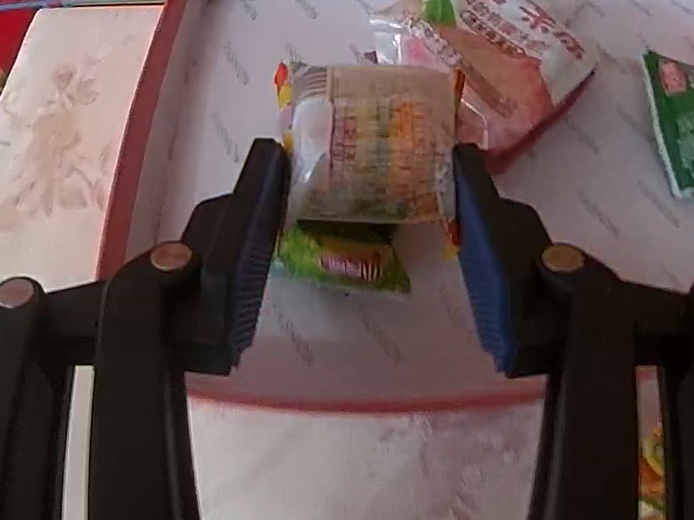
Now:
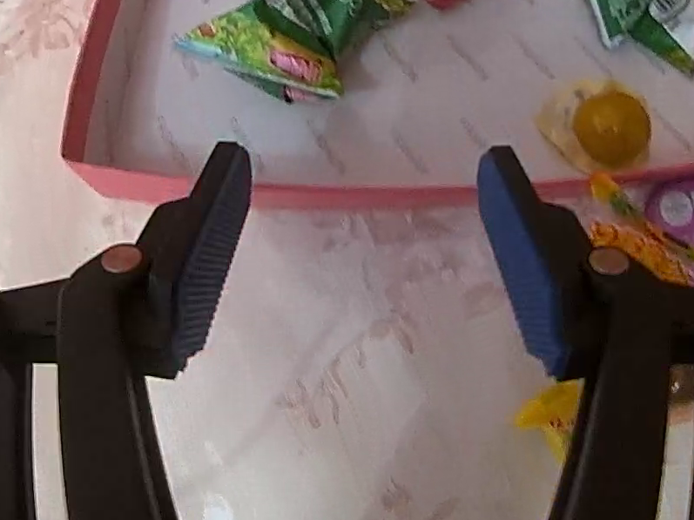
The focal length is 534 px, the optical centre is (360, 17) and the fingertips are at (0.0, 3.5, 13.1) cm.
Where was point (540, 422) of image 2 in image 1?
out of view
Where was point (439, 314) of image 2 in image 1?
[499, 493]
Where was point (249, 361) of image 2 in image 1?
out of view
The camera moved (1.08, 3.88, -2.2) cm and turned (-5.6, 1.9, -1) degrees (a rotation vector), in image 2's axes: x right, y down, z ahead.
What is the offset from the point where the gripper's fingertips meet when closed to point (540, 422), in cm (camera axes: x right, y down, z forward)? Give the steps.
In image 1: out of view, so can't triangulate
Depth by eye ≈ 11.1 cm
Right of the camera ≈ 5.0 cm
Down from the camera ≈ 11.3 cm
Offset = (right, down, depth) - fingertips = (5.0, 11.3, 11.1) - (0.0, 3.5, 13.1) = (5.0, 7.8, -2.0) cm
Between the fingers? no
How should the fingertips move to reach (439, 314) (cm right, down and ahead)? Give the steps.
In image 1: (499, 493)
Lens distortion: too large to triangulate
Depth by eye ≈ 14.0 cm
Right of the camera ≈ 2.3 cm
Down from the camera ≈ 8.8 cm
Offset = (right, down, depth) - fingertips = (2.3, 8.8, 14.0) - (0.0, 3.5, 13.1) = (2.3, 5.3, 0.9) cm
Between the fingers? no
